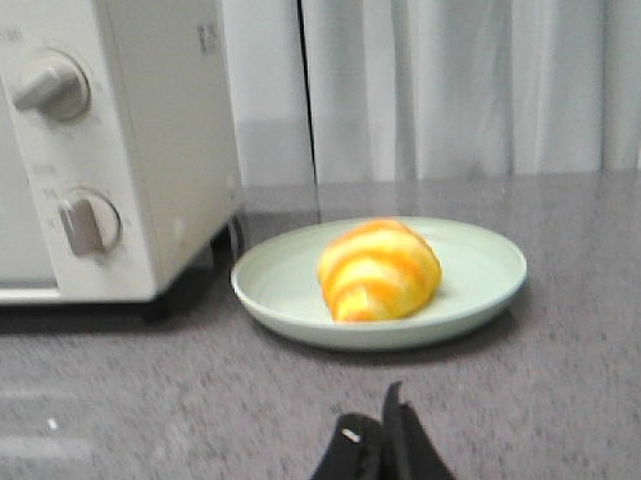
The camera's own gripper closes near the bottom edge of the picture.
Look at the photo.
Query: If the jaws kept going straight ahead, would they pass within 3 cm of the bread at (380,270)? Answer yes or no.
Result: No
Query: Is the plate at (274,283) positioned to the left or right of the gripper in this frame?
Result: Left
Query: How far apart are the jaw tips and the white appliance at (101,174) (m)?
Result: 0.31 m
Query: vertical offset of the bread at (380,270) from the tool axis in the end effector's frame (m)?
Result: Down: 0.05 m
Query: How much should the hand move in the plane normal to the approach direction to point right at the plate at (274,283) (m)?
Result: Left: 0.07 m, down: 0.09 m
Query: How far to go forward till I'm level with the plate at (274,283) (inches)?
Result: 13 in
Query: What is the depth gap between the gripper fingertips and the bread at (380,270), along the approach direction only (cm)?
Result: 27 cm
